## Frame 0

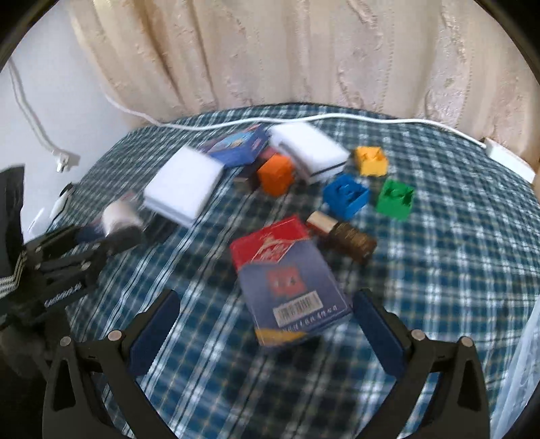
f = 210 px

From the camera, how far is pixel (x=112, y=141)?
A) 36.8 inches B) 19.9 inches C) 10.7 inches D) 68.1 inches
B
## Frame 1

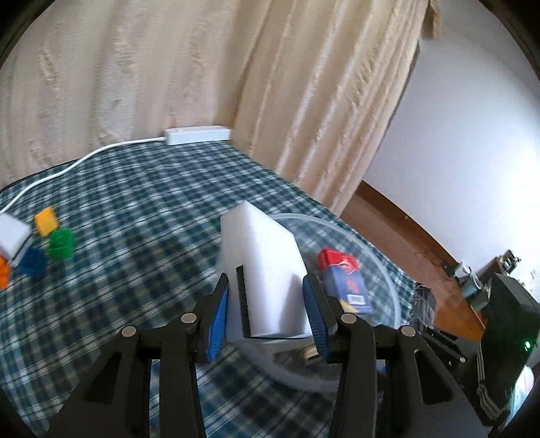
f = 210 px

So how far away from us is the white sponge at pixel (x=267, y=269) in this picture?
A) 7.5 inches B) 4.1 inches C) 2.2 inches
B
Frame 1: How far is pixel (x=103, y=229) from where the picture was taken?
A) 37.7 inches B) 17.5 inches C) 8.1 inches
C
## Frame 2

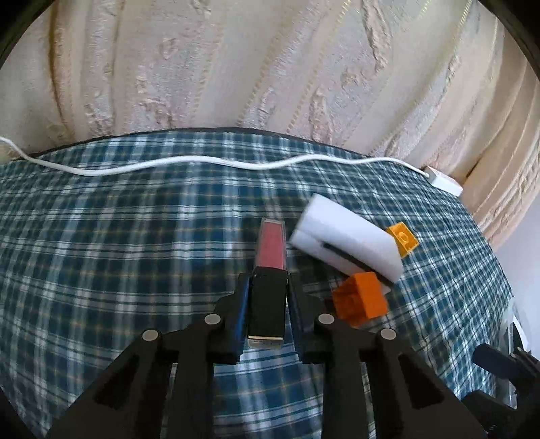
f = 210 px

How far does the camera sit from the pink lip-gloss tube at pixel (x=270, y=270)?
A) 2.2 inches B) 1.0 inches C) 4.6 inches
C
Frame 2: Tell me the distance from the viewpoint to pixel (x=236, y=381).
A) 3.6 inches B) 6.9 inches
A
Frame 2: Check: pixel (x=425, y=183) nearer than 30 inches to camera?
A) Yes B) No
A
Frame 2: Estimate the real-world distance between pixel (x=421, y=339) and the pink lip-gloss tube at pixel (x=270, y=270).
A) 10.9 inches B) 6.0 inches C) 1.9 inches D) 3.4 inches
B
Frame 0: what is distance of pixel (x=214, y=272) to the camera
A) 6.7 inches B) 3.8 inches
A
